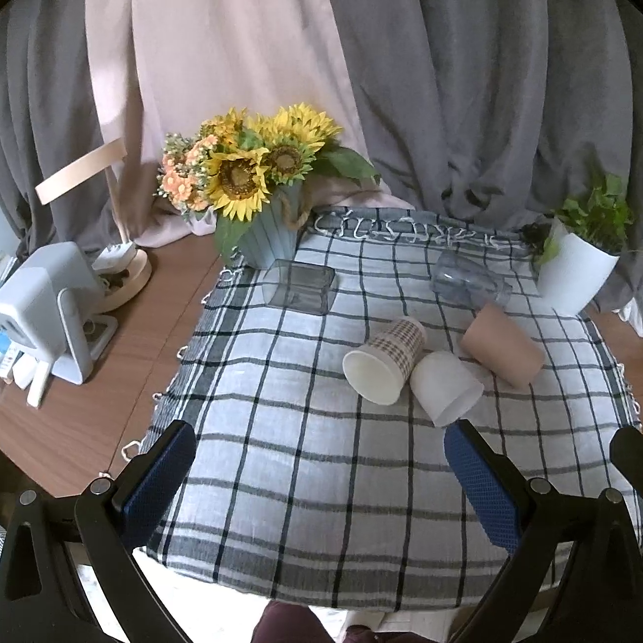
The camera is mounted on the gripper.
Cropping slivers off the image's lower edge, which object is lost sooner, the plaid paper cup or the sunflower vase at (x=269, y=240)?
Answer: the plaid paper cup
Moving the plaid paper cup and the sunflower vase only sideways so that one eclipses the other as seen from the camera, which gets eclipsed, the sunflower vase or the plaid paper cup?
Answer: the sunflower vase
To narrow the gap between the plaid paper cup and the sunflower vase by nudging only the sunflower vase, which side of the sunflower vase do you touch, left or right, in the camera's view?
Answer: left
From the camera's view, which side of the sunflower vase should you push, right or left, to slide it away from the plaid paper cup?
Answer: right
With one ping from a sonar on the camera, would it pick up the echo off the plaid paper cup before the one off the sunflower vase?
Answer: yes
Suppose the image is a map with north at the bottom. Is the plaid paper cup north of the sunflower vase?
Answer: yes
